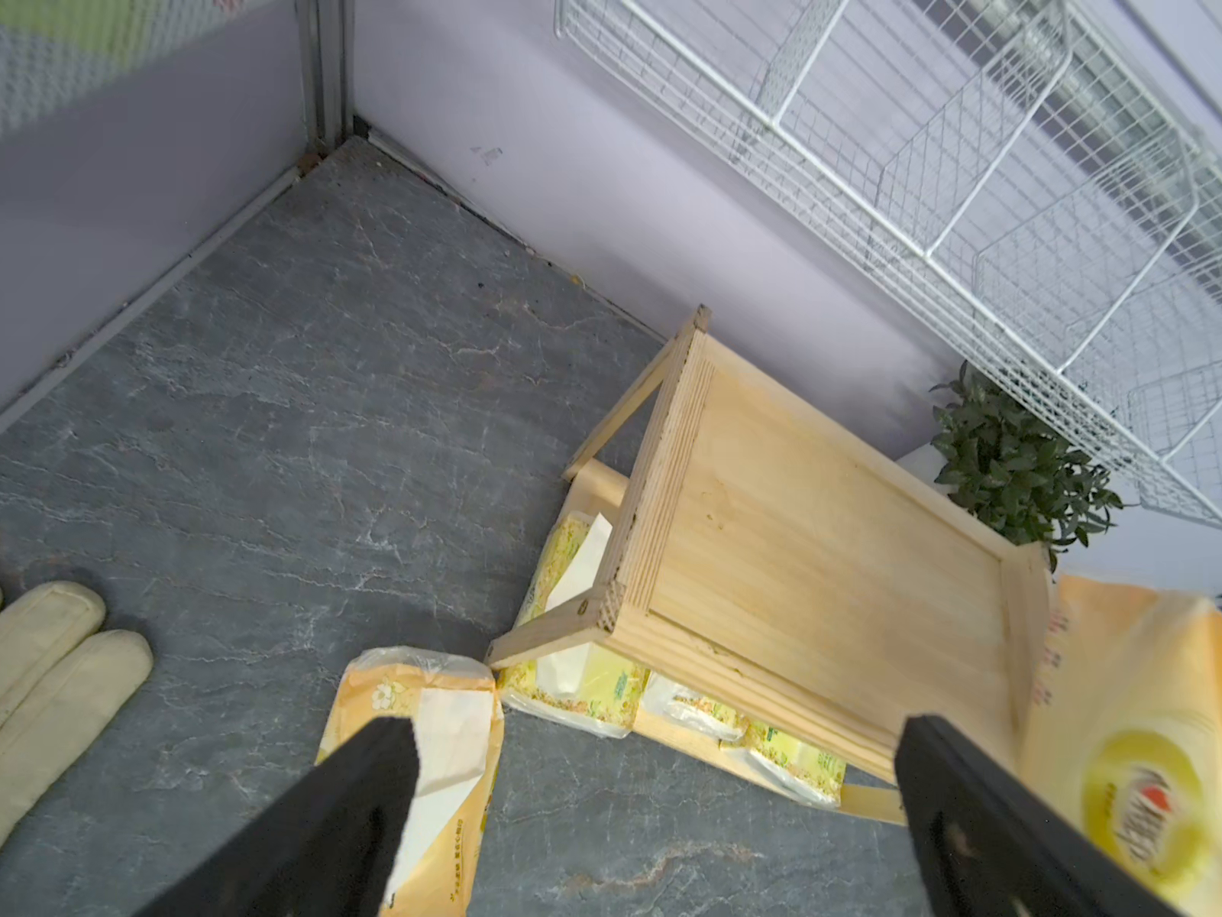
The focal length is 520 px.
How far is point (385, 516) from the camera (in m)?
0.394
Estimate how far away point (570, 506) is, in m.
0.447
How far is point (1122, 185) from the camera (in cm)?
35.5
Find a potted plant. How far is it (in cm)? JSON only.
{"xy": [1019, 468], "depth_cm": 45.8}
